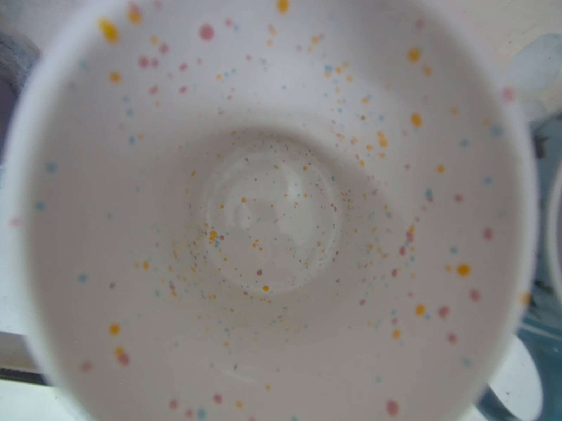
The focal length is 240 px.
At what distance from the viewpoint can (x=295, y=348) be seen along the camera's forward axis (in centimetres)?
8.4

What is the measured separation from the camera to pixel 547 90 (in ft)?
0.621

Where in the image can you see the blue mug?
(548,328)

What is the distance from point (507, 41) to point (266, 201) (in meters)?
0.225

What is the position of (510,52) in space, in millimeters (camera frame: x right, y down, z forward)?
(176, -113, 189)

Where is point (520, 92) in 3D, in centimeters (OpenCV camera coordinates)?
(18.5, -8.5, 18.8)

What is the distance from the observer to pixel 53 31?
172 mm

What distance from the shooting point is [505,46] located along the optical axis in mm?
189

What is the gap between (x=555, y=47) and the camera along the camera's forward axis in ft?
0.627

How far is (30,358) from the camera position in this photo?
0.527 feet

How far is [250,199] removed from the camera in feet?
0.425

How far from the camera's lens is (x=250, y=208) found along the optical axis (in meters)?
0.129
